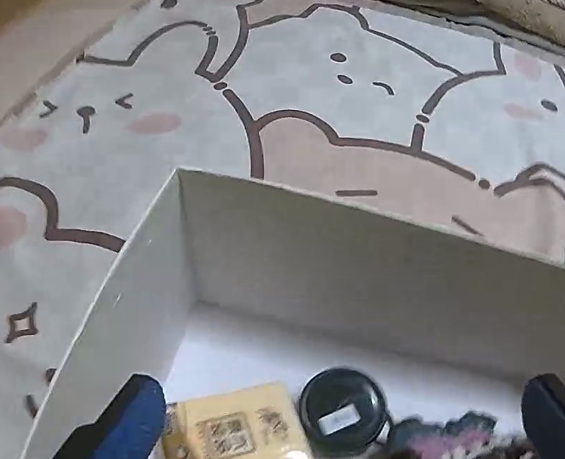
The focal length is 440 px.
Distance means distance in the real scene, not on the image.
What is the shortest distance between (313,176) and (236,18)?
292 millimetres

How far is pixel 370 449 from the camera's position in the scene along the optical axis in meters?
0.212

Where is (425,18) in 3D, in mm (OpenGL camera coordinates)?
(199, 313, -563)

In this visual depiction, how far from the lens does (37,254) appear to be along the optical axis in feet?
0.957

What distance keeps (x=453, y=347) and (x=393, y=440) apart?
0.078 meters

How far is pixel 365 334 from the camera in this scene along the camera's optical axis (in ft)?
0.833

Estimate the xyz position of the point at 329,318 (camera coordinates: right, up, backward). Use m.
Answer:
(0.027, -0.053, -0.252)

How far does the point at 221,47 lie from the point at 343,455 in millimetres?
443

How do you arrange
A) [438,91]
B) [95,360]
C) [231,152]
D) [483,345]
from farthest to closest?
[438,91] > [231,152] > [483,345] > [95,360]

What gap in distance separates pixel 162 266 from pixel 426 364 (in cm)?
17.3

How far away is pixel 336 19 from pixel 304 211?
0.443 meters

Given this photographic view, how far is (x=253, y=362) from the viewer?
254 millimetres

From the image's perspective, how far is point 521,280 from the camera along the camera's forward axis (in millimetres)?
187

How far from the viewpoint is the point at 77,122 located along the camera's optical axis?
1.243 feet

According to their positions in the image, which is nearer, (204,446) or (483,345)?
(204,446)

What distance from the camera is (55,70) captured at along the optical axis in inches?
16.25

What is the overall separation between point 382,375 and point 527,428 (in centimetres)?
16.6

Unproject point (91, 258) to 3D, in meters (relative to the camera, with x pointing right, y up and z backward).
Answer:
(-0.140, -0.019, -0.297)

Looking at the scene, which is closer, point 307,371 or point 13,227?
point 307,371

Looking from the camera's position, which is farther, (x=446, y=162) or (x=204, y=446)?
(x=446, y=162)

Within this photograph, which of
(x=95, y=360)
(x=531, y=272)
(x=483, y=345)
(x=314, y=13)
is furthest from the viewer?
(x=314, y=13)

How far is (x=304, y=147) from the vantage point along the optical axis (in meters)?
0.390

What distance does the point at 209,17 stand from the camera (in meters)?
0.521
